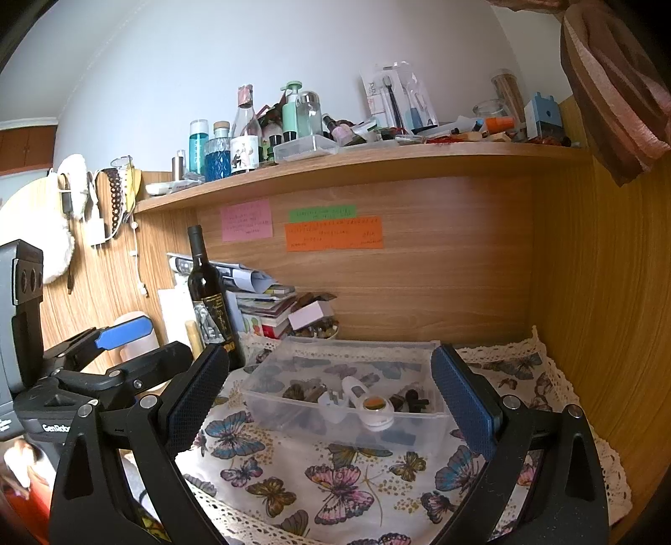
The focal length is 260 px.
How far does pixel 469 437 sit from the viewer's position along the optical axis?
63 mm

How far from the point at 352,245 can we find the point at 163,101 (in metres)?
0.759

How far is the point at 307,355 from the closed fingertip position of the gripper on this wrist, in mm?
361

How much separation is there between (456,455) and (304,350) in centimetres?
31.9

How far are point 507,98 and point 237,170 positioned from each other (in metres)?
0.464

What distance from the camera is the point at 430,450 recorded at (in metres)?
0.241

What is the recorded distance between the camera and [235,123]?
34.1 centimetres

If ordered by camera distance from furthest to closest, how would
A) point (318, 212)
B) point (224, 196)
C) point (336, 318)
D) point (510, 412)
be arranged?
point (336, 318)
point (318, 212)
point (224, 196)
point (510, 412)

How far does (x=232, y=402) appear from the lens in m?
0.361

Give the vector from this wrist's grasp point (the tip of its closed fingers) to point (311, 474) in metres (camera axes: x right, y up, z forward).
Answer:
(-0.021, -0.187, 0.102)

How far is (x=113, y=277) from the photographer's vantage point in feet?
1.236

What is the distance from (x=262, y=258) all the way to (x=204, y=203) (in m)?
0.184

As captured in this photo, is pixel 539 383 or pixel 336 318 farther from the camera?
pixel 336 318

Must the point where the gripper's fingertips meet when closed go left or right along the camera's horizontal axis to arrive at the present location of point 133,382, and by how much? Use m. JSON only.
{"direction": "left", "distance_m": 0.095}

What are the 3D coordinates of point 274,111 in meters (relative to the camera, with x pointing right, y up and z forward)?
(-0.103, 0.311, 0.404)

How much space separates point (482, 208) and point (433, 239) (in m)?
0.116

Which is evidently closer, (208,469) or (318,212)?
(208,469)

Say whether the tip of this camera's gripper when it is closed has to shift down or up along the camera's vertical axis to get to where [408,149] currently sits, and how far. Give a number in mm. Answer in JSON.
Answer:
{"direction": "up", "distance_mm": 173}

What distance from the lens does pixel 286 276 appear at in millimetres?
572

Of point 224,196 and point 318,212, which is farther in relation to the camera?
point 318,212

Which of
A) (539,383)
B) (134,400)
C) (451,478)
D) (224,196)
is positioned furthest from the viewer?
(224,196)

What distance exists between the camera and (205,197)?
390mm

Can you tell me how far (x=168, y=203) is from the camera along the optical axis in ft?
1.202

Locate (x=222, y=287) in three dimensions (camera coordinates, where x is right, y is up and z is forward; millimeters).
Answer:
(-195, -17, 445)

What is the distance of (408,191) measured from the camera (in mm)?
445

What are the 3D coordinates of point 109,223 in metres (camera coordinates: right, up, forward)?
(-0.408, 0.102, 0.343)

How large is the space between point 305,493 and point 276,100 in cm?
69.9
